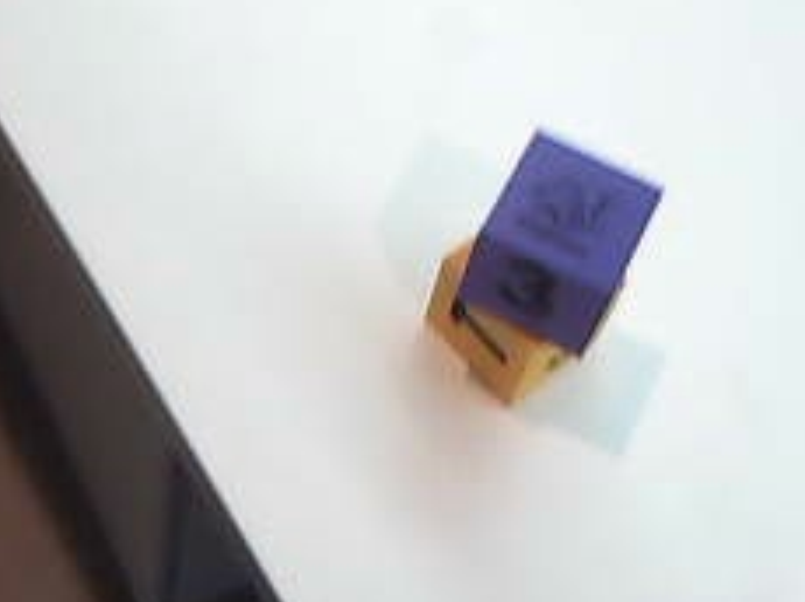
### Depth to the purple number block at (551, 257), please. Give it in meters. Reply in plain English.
In camera coordinates, the purple number block at (551, 257) has a depth of 0.532 meters.

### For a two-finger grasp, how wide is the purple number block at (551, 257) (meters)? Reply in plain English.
The real width of the purple number block at (551, 257) is roughly 0.047 meters.

